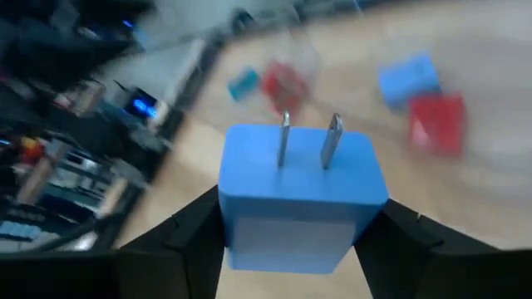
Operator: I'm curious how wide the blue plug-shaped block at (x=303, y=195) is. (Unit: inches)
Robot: 1.8 inches
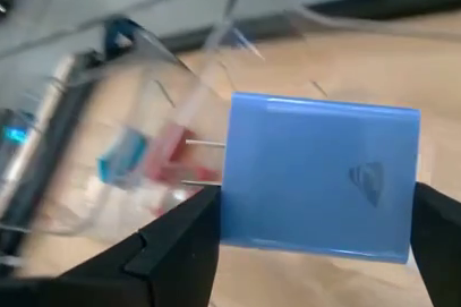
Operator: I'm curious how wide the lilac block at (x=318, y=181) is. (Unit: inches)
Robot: 2.1 inches
